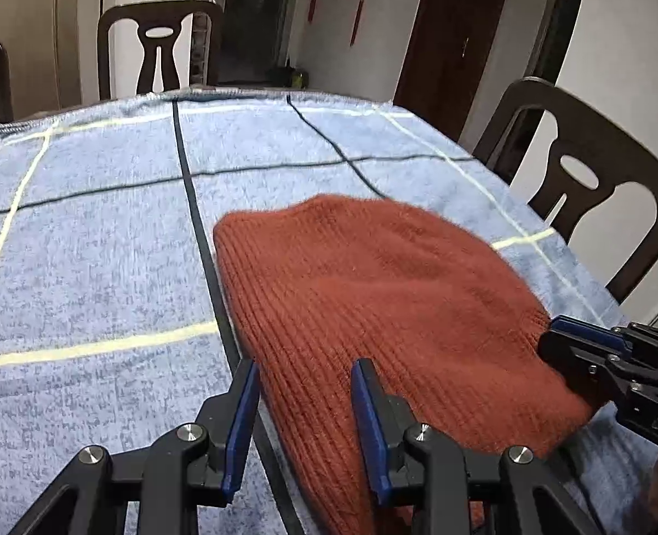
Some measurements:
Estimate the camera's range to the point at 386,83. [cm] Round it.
Approximately 216 cm

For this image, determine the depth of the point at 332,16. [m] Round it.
Approximately 2.33 m

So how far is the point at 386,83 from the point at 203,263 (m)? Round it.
Approximately 2.42 m

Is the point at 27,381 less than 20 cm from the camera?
Yes

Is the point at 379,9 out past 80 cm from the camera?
Yes

